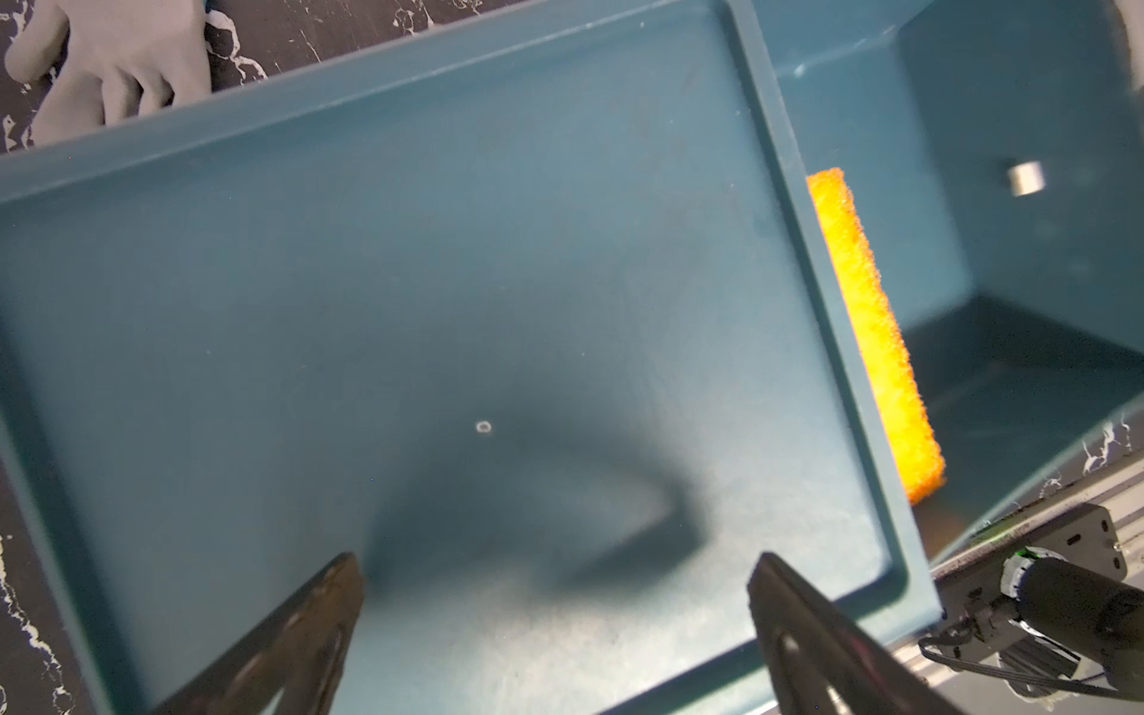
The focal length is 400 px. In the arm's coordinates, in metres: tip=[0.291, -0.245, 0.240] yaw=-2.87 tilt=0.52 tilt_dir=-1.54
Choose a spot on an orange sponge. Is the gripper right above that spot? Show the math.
Orange sponge: at (919, 460)
Where the gripper would land: (556, 561)
Gap right in the picture ≈ 0.140 m
Gap up in the picture ≈ 0.012 m
Picture right, in the arm's axes = (cos(yaw), sin(yaw)) = (cos(-2.87), sin(-2.87)) = (-0.963, -0.268)
Picture up, in the arm's axes = (-sin(yaw), cos(yaw)) = (0.268, -0.963)
Move = gap right × picture right + gap up × picture up = 0.140 × (-0.963, -0.268) + 0.012 × (0.268, -0.963) = (-0.132, -0.049) m
Target = tip + move = (0.291, -0.245) + (-0.132, -0.049) = (0.159, -0.294) m
Distance to move = √((-0.132)² + (-0.049)²) = 0.141 m
Lined up (within 0.02 m)? 0.141 ≥ 0.02, so no
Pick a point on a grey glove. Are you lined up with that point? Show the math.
Grey glove: at (137, 46)
Where the gripper would land: (556, 561)
Gap right in the picture ≈ -0.263 m
Gap up in the picture ≈ 0.254 m
Picture right, in the arm's axes = (cos(yaw), sin(yaw)) = (cos(-2.87), sin(-2.87)) = (-0.963, -0.268)
Picture up, in the arm's axes = (-sin(yaw), cos(yaw)) = (0.268, -0.963)
Move = gap right × picture right + gap up × picture up = -0.263 × (-0.963, -0.268) + 0.254 × (0.268, -0.963) = (0.321, -0.174) m
Target = tip + move = (0.291, -0.245) + (0.321, -0.174) = (0.612, -0.419) m
Distance to move = √(0.321² + (-0.174)²) = 0.365 m
Lined up (within 0.02 m)? 0.365 ≥ 0.02, so no
